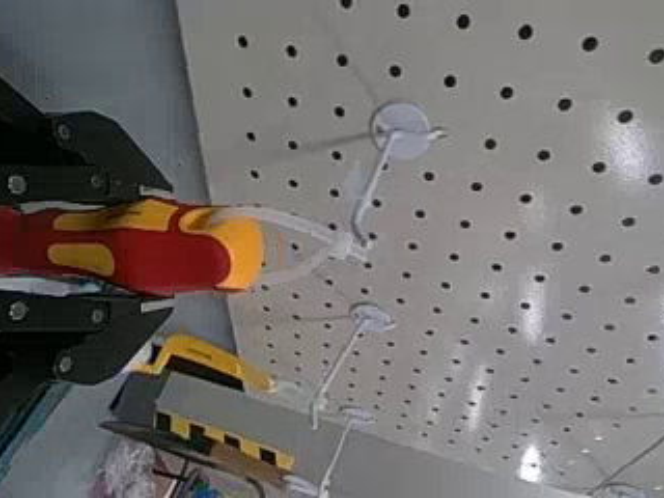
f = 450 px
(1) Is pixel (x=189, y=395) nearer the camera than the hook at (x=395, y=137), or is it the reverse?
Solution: the hook at (x=395, y=137)
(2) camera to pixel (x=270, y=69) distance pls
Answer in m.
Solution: 0.257 meters
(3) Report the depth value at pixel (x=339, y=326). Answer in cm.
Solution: 39.5 centimeters
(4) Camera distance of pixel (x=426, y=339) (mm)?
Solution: 369 millimeters
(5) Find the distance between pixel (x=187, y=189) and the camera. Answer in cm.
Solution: 38.7 centimeters
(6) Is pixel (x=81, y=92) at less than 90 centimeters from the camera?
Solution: yes
